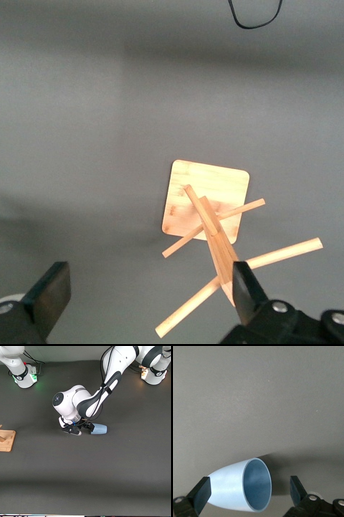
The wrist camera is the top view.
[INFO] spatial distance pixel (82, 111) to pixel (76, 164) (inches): 4.3
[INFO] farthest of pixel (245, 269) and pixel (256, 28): pixel (256, 28)
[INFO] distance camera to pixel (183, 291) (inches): 24.4
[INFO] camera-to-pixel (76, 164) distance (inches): 22.9
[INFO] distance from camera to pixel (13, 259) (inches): 24.0
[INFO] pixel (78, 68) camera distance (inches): 22.0
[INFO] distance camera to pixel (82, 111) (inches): 22.4
